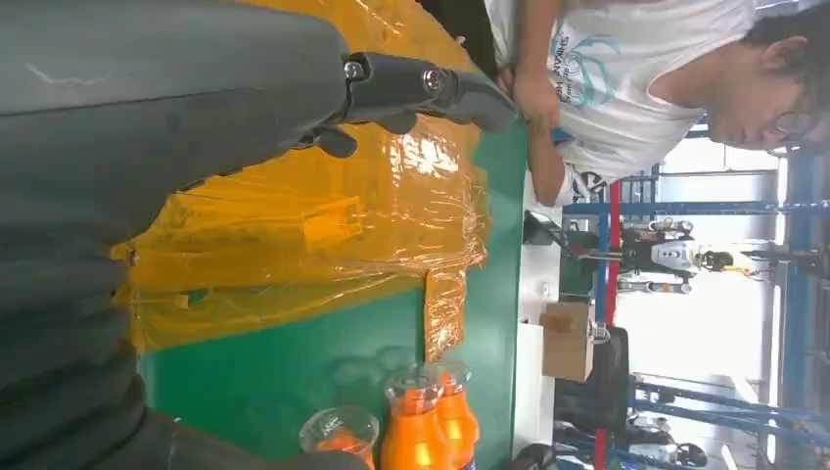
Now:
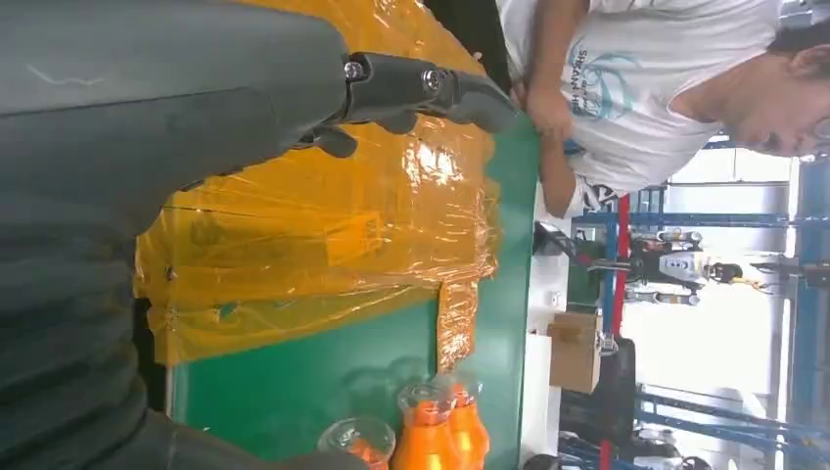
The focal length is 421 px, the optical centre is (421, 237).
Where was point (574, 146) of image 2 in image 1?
[561, 134]
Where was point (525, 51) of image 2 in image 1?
[509, 33]
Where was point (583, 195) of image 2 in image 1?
[572, 183]
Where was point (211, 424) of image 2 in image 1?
[182, 414]
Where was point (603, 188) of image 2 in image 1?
[591, 175]
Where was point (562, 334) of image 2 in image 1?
[554, 323]
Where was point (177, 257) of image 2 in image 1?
[139, 240]
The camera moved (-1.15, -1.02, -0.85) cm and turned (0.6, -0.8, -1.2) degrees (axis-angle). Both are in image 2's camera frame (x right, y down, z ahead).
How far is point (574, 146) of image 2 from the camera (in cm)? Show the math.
In image 1: (561, 134)
Lens distortion: small
Without the rotation = (561, 134) rotated by (-0.6, 0.8, 1.2) degrees = (569, 141)
Shift in x = 569 − 574 = -5 px, too small to triangulate
Depth by eye ≈ 91.5 cm
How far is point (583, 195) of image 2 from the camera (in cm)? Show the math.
In image 1: (572, 183)
Lens distortion: small
Without the rotation = (572, 183) rotated by (-0.6, 0.8, 1.2) degrees = (580, 190)
Shift in y = 190 − 195 = -5 px, too small to triangulate
Depth by eye ≈ 97.4 cm
